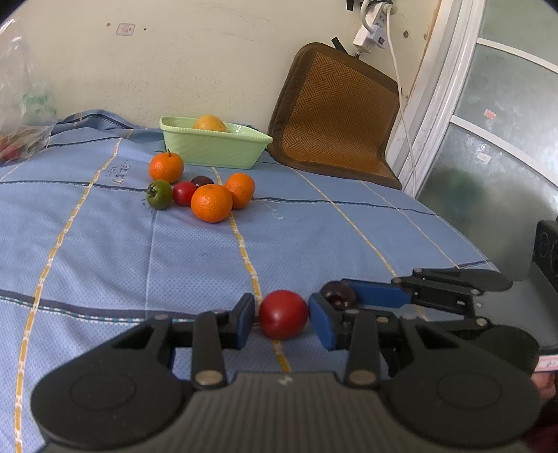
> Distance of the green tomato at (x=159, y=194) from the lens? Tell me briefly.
Approximately 21.3 cm.
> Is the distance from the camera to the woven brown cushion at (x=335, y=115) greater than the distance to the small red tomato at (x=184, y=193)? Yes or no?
Yes.
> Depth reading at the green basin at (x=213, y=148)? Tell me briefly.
Somewhere near 33.4 cm.
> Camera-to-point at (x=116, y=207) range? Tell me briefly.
Roughly 20.3 cm from the viewpoint.
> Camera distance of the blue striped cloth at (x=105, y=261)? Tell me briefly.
Maybe 14.9 cm.
